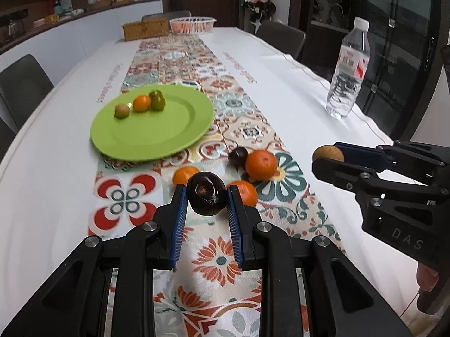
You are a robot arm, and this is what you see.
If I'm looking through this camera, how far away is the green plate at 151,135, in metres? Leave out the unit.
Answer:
0.302
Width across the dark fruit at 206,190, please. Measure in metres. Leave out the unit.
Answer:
0.023
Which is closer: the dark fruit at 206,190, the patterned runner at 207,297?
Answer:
dark fruit
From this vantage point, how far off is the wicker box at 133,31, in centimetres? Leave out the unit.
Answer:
88.1
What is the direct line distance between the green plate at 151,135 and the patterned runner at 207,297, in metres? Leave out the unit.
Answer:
0.243
